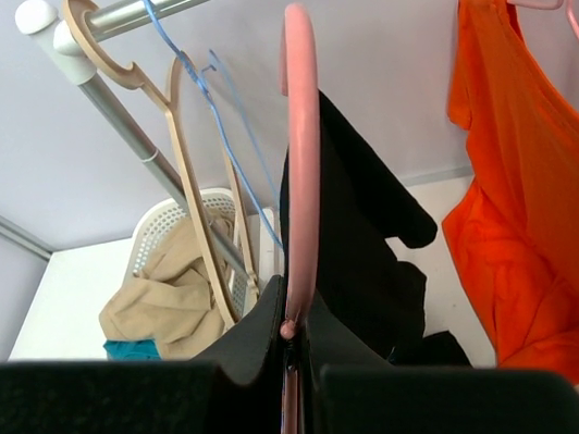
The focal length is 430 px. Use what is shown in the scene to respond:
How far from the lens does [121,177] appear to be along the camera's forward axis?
0.823m

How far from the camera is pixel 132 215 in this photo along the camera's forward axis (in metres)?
0.927

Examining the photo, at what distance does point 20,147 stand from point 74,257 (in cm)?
33.9

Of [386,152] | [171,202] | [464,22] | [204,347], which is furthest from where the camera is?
[171,202]

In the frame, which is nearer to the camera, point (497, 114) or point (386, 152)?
point (497, 114)

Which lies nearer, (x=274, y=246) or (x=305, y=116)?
(x=305, y=116)

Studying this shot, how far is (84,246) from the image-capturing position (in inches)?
40.84

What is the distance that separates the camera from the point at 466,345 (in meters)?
0.577

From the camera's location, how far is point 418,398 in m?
0.032

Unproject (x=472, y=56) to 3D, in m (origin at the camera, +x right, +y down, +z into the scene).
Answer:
(0.219, -0.192, 0.505)

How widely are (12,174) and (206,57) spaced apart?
50.7cm

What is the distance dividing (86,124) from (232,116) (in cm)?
24.8

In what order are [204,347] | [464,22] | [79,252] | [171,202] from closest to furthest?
[464,22]
[204,347]
[171,202]
[79,252]

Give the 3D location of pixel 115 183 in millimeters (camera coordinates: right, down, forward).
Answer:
(-338, -66, 837)

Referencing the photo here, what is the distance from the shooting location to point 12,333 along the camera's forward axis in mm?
970

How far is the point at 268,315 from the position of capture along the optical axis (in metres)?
0.102

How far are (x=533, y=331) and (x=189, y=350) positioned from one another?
19.22 inches

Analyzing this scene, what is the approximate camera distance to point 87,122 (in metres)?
0.707

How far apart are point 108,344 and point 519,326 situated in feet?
2.086

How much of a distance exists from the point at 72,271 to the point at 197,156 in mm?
480

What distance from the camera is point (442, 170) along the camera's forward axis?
2.447 feet

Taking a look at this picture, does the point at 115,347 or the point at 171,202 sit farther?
the point at 171,202

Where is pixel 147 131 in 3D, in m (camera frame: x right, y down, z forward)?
(-0.236, -0.143, 0.715)
